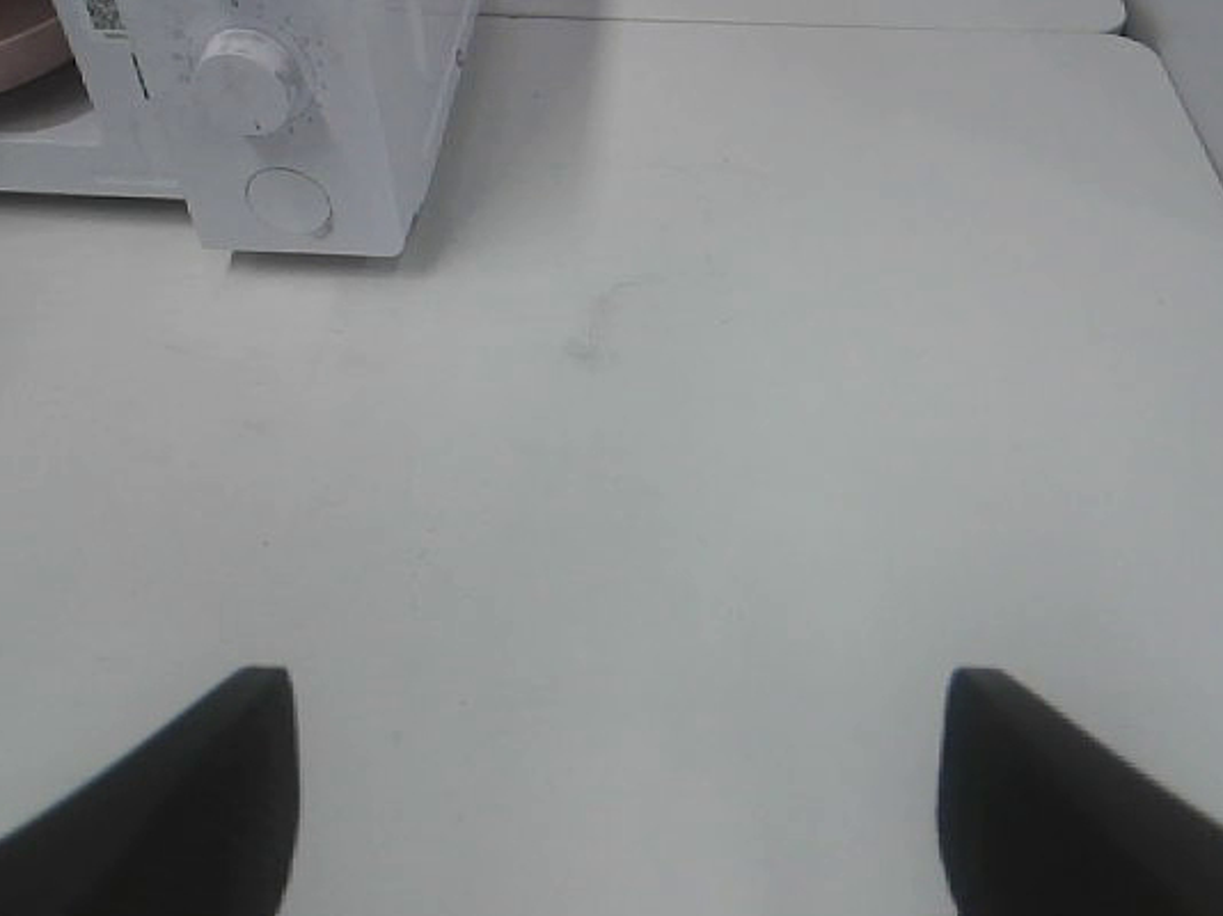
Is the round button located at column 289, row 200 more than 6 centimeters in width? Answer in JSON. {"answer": false}
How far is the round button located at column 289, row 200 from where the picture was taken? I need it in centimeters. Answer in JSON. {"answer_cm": 49.9}
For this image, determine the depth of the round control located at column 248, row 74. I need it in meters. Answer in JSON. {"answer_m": 0.436}
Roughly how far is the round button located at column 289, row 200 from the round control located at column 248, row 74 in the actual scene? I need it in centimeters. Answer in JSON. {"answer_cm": 7.1}
